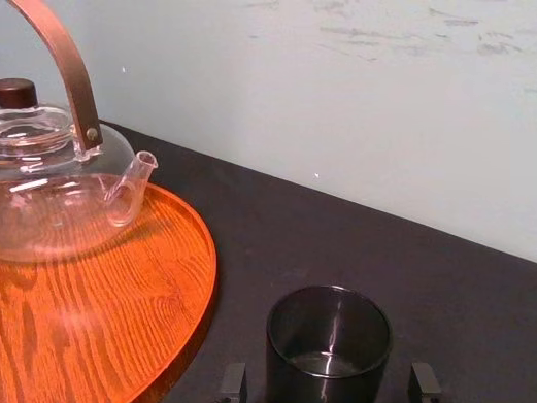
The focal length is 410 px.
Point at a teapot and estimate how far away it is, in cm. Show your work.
Pixel: (66, 180)
Endpoints: (70, 36), (70, 256)
Apparent size = 256 − 36 = 220 px
Real size ≈ 15.4 cm
Distance from the camera = focal length × real size / apparent size = 410 × 15.4 / 220 = 28.7 cm
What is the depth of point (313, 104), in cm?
41.8
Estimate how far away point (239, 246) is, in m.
0.364
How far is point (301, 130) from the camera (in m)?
0.440
